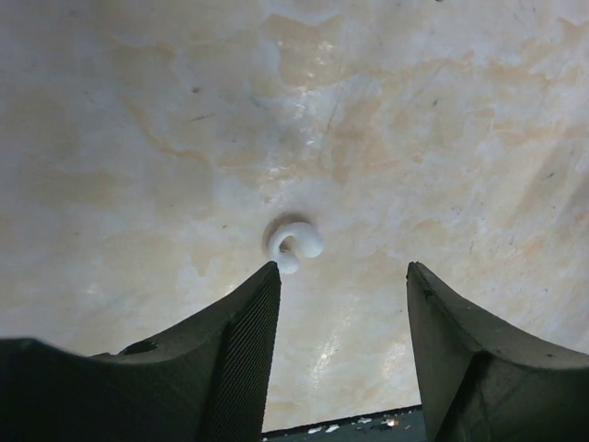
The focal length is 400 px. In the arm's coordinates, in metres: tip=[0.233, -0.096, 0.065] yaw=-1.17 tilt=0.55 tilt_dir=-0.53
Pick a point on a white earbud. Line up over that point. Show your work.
White earbud: at (298, 230)
Where the gripper would land: (294, 208)
Gap right in the image: about 0.001 m
Gap up in the image: about -0.012 m
Image right, in the arm's axes = (cos(yaw), sin(yaw)) = (cos(-1.17), sin(-1.17)) = (0.390, -0.921)
Image up, in the arm's axes = (-sin(yaw), cos(yaw)) = (0.921, 0.390)
Move = gap right * image right + gap up * image up = 0.001 * (0.390, -0.921) + (-0.012) * (0.921, 0.390) = (-0.011, -0.006) m
New position = tip + move = (0.233, -0.096) + (-0.011, -0.006) = (0.222, -0.102) m
Distance to move = sqrt((-0.011)^2 + (-0.006)^2) = 0.013 m
Lined up before the move (within 0.02 m)? 0.013 < 0.02, so yes
